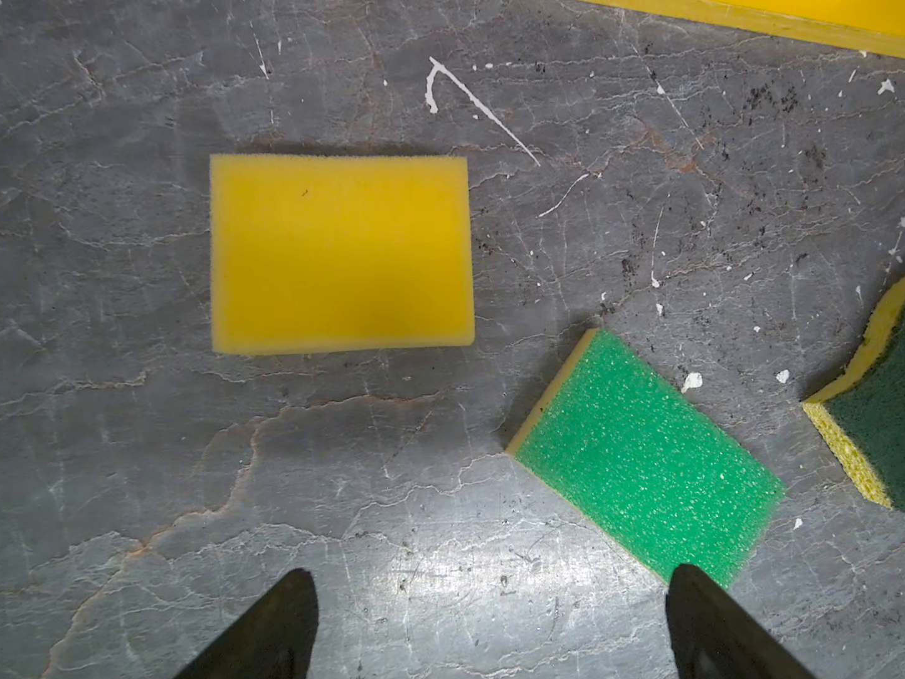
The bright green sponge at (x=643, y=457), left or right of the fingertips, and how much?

6.9 cm right.

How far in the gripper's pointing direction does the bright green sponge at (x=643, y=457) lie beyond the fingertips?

Around 8.7 cm.

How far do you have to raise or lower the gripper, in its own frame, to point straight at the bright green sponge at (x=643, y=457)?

3.3 cm down.

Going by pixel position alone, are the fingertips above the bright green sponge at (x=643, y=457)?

No.

